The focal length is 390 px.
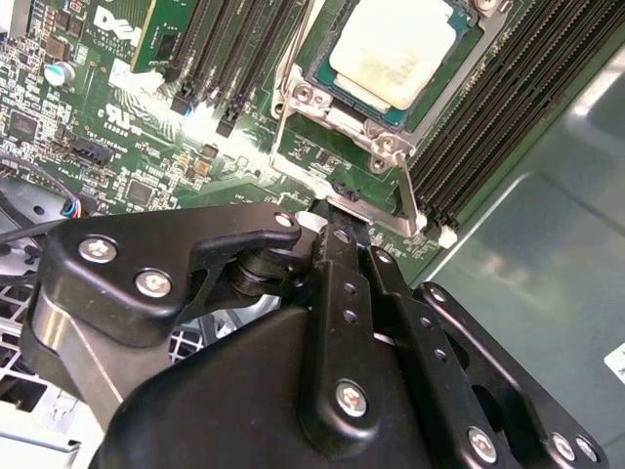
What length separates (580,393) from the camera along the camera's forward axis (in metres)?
0.13

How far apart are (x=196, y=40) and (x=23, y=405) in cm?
18.1

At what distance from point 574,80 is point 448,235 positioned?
0.09 metres

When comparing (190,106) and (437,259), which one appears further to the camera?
(437,259)

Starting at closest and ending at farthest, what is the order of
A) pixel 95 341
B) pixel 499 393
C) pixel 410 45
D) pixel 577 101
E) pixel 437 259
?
pixel 95 341, pixel 499 393, pixel 410 45, pixel 577 101, pixel 437 259

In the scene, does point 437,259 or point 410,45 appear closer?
point 410,45

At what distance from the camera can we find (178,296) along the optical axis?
70mm

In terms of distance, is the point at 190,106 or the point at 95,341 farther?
the point at 190,106

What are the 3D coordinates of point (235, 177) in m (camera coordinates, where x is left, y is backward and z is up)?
(0.038, -0.198, 0.028)

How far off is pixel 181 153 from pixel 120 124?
0.03 m

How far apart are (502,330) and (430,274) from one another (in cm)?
6.5

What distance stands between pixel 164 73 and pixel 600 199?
0.18m

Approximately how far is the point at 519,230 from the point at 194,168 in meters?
0.16

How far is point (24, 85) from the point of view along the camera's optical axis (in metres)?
0.17

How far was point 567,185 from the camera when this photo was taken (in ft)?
0.55

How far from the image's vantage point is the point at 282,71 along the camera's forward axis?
0.17 meters

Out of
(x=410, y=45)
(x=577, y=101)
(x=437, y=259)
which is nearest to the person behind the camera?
(x=410, y=45)

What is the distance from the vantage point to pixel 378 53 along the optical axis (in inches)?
6.36

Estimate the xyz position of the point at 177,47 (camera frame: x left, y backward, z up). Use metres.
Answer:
(0.055, -0.158, 0.076)

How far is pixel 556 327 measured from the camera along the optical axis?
0.480 ft

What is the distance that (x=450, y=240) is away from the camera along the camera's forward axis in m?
0.20

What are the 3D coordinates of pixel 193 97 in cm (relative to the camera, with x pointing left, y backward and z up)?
(5.0, -16.5, 5.8)

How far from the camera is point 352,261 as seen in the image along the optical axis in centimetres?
11.4
